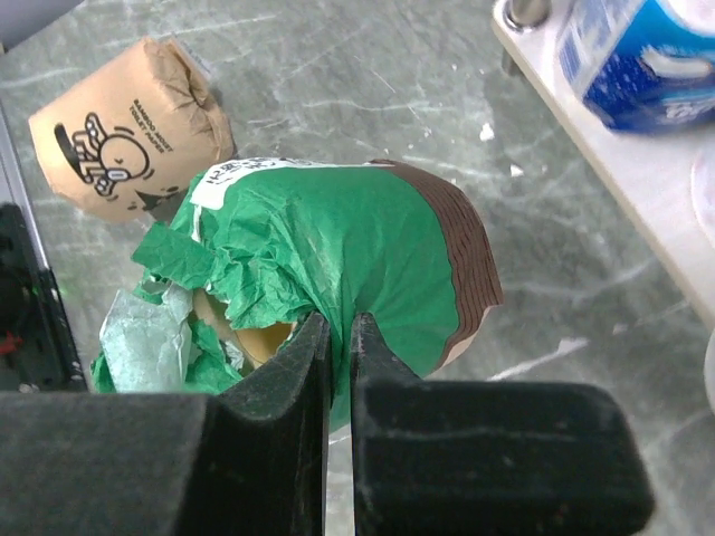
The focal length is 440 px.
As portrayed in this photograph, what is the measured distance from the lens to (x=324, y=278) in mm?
132

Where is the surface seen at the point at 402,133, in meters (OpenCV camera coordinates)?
(0.031, -0.111, 0.369)

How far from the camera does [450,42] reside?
0.365 meters

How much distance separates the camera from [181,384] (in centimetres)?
14.2

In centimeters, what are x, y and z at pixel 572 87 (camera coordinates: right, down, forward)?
(12.7, -10.9, 26.7)

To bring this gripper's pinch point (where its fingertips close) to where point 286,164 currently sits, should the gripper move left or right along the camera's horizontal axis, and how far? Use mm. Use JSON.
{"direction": "left", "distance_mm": 26}

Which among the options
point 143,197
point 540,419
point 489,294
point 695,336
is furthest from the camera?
point 143,197

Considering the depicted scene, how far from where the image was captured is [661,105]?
0.220 m

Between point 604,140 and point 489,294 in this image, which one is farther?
point 604,140

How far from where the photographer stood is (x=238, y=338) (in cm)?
14.3

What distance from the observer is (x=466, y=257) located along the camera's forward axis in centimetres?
17.6

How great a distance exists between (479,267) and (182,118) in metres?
0.246

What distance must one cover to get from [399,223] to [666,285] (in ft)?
0.872

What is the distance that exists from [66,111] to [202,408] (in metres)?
0.374

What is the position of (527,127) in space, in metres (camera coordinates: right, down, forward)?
(0.128, -0.109, 0.347)

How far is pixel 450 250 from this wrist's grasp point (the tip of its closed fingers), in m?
0.046

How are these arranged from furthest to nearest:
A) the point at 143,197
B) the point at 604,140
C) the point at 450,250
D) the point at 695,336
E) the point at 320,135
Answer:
the point at 320,135 > the point at 143,197 > the point at 695,336 > the point at 604,140 > the point at 450,250

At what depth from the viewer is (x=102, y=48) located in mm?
447

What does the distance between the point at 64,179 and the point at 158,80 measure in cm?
10.4

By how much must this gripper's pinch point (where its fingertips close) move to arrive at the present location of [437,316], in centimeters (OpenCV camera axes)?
(2.9, 0.2, 1.0)

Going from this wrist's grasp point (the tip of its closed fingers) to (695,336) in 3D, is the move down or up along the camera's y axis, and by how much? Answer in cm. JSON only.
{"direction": "down", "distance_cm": 3.5}

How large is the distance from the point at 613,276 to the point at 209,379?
0.983 feet

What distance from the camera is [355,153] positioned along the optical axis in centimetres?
37.7

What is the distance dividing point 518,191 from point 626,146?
8.7cm

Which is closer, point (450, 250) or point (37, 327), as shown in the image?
point (450, 250)

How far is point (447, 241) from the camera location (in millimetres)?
169

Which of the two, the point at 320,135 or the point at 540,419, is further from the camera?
the point at 320,135
